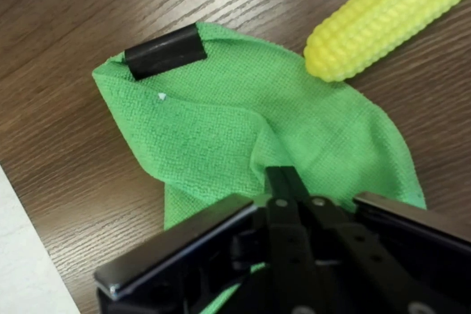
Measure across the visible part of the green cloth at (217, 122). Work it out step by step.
Actual size ≈ 15.7 cm
Opposite edges: (120, 130), (381, 109)
Size in the image = √((381 - 120)² + (130 - 109)²) = 262 px
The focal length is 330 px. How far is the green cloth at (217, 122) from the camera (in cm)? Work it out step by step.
Distance = focal length × actual size / size in the image = 330 × 15.7 / 262 = 19.8 cm
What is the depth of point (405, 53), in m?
0.177
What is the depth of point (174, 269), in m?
0.091
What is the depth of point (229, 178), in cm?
20.8
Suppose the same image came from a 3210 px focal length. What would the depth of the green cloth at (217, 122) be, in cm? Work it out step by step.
Distance = focal length × actual size / size in the image = 3210 × 15.7 / 262 = 192.4 cm
